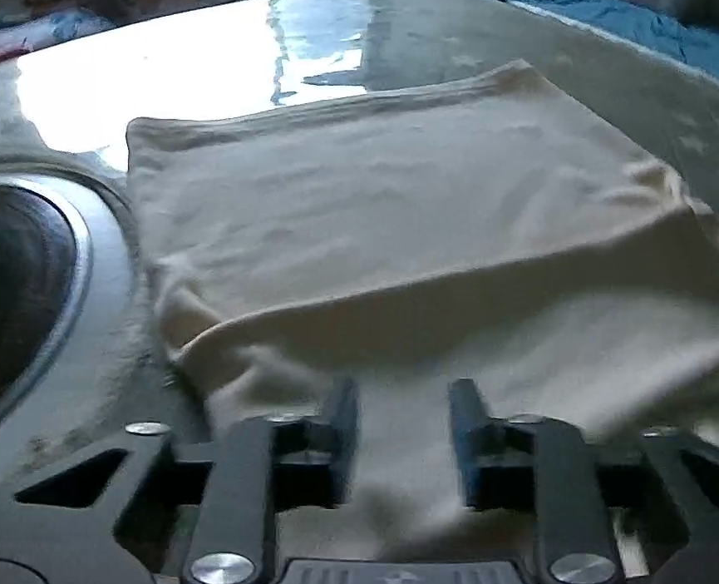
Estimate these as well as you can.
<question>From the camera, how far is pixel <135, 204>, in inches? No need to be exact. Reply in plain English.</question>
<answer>In this image, the depth of pixel <135, 204> is roughly 11 in.</answer>
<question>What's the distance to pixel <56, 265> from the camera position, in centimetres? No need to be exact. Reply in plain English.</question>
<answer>Relative to the camera, pixel <56, 265> sits at a depth of 28 cm.</answer>
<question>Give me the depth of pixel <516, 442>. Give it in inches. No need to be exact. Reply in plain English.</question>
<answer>The camera sees pixel <516, 442> at a depth of 4 in.</answer>
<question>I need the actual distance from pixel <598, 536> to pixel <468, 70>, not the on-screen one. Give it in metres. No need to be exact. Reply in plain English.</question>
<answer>Straight-line distance, pixel <598, 536> to pixel <468, 70>: 0.43 m.</answer>
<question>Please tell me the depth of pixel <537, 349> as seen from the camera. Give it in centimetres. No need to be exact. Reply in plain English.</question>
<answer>Seen from the camera, pixel <537, 349> lies at a depth of 22 cm.</answer>
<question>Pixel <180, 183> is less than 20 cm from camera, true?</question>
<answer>No.</answer>
